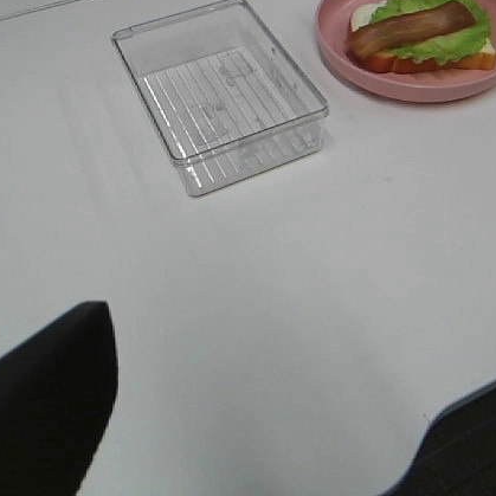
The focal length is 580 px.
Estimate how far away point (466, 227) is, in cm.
44.3
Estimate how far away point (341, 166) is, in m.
0.490
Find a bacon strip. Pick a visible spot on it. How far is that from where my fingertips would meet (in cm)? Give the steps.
Where the fingertips would meet: pixel (308, 339), depth ≈ 12.1 cm
Bacon strip: pixel (414, 27), depth ≈ 55.4 cm
Forward = object depth - fingertip depth = 55.4 - 12.1 = 43.3 cm
Right of the fingertips ≈ 10.0 cm
Down from the fingertips ≈ -18.1 cm
Total distance = √(forward² + right² + down²) = √(43.3² + 10.0² + (-18.1)²) = 48.0 cm
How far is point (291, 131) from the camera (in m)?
0.469
